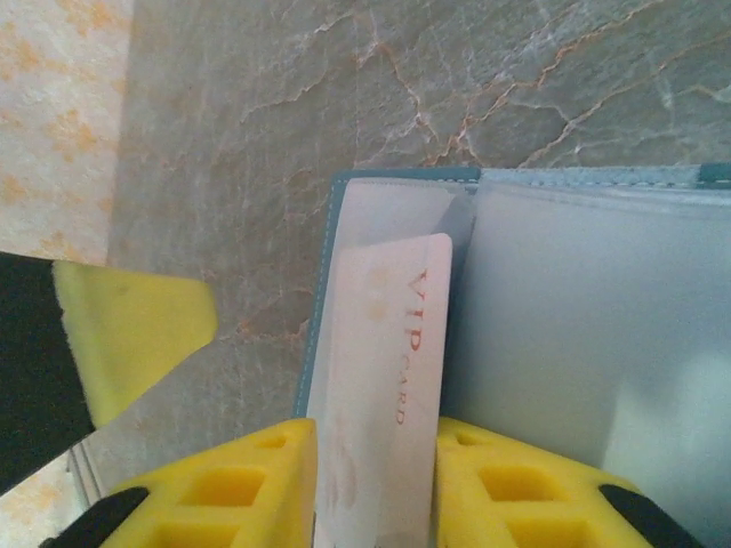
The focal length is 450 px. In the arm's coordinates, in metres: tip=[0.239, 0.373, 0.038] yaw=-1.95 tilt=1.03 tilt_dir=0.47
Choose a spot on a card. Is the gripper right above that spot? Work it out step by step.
Card: at (382, 344)
Spot straight below the gripper: (371, 438)
Error right in the picture ≈ 0.005 m
Error up in the picture ≈ 0.020 m
Picture right, in the arm's axes = (cos(yaw), sin(yaw)) = (cos(-1.95), sin(-1.95)) = (-0.370, -0.929)
Picture up, in the arm's axes = (-sin(yaw), cos(yaw)) = (0.929, -0.370)
Move = error right × picture right + error up × picture up = 0.005 × (-0.370, -0.929) + 0.020 × (0.929, -0.370) = (0.017, -0.012) m
Goal = tip + move = (0.239, 0.373) + (0.017, -0.012) = (0.256, 0.361) m
Length of the move = √(0.017² + (-0.012)²) = 0.021 m
Lined up (within 0.02 m)? 0.021 ≥ 0.02, so no
